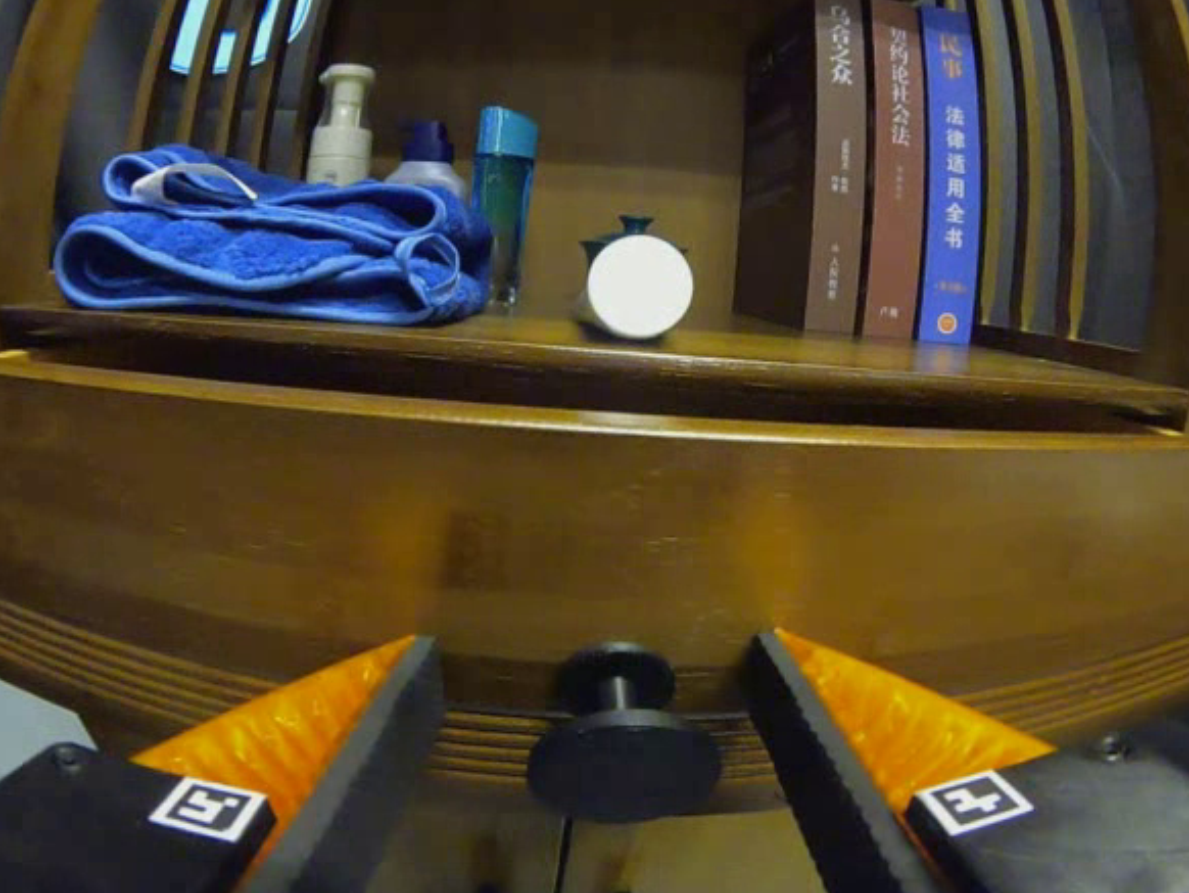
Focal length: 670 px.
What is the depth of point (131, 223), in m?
0.209
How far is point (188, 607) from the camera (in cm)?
13.6
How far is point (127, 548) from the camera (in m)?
0.133
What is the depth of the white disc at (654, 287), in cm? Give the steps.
Actual span: about 3.6 cm
Edge pixels: (587, 287), (691, 287)
Span in pixels = 691 - 587 = 104 px
Distance = focal length * actual span / span in pixels = 670 * 3.6 / 104 = 23.2 cm
